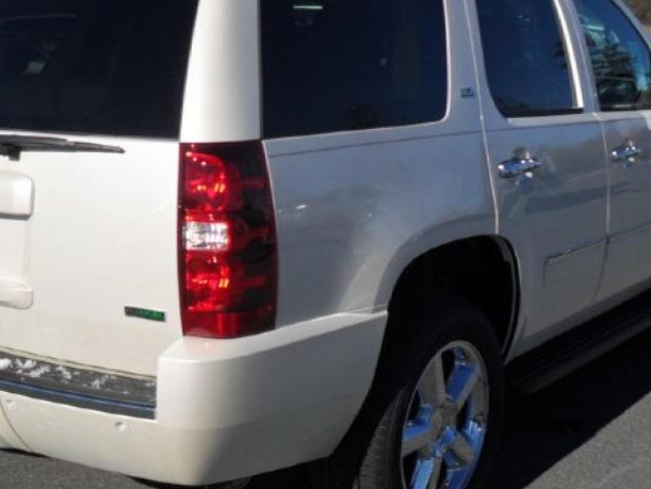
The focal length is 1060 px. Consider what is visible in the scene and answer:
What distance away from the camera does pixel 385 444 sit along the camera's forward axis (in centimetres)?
327

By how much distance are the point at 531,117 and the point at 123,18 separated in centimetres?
168

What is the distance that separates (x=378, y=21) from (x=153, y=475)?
1590 millimetres

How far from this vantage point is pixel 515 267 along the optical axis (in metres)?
3.87

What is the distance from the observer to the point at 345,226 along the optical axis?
2997 millimetres

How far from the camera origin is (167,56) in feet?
9.48

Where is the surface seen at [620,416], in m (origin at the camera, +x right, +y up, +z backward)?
(1.32, -0.77, -4.85)

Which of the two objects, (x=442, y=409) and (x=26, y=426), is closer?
(x=26, y=426)

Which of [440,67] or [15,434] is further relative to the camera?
[440,67]

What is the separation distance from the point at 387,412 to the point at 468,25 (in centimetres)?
141

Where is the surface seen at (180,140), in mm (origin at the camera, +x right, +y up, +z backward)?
(-379, 273, -2764)

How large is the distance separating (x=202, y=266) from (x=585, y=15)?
8.75 ft

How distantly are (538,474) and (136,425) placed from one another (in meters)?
1.97

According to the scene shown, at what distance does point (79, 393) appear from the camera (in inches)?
113

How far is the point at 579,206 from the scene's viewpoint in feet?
13.9

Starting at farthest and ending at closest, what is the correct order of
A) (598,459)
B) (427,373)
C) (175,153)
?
(598,459), (427,373), (175,153)

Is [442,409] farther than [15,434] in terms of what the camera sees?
Yes

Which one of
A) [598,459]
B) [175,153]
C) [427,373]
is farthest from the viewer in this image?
[598,459]

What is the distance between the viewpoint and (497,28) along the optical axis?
13.1 ft

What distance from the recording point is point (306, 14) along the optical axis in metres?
3.14

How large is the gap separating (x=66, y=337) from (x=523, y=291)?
1738mm

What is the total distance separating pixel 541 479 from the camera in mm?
4151

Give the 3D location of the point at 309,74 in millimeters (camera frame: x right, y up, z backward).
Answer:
(-47, 495, -3080)
